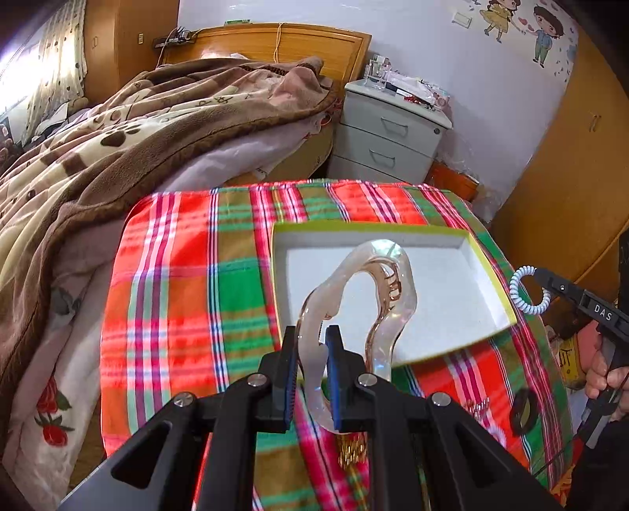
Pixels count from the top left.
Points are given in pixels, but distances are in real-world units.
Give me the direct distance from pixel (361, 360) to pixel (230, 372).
0.129 m

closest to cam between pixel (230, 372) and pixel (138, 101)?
pixel (230, 372)

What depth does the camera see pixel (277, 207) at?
0.292 m

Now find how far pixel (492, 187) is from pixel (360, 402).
1.533 m

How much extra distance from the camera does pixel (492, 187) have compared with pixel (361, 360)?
0.966 m

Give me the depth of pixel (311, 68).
0.652 m

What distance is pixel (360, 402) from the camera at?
0.072 m

